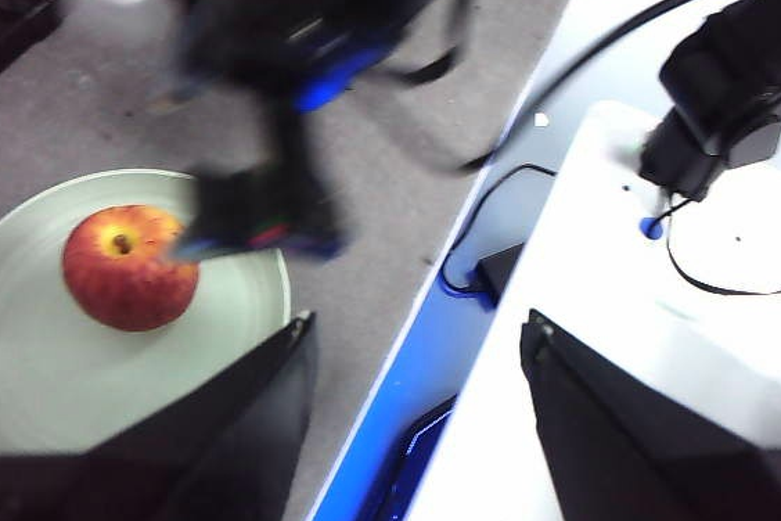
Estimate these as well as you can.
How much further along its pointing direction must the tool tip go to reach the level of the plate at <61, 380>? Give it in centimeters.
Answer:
21.6 cm more.
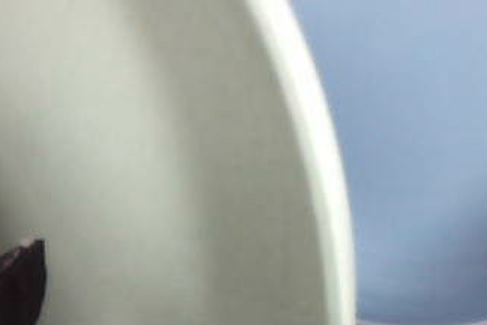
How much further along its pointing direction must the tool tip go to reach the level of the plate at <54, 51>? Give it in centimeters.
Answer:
6.3 cm more.
